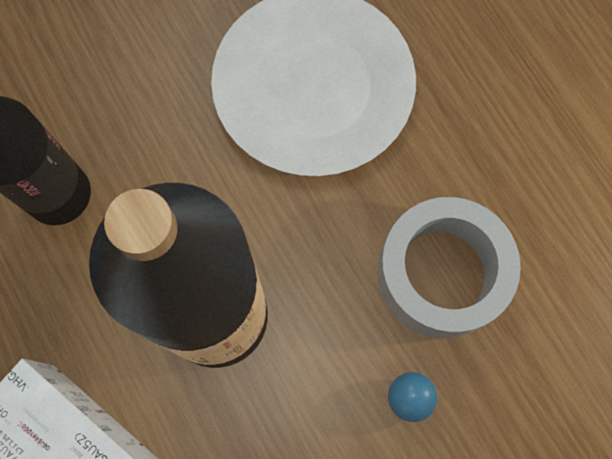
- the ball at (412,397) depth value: 576 mm
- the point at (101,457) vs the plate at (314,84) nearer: The point at (101,457)
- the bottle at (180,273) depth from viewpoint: 361 mm
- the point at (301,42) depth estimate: 692 mm
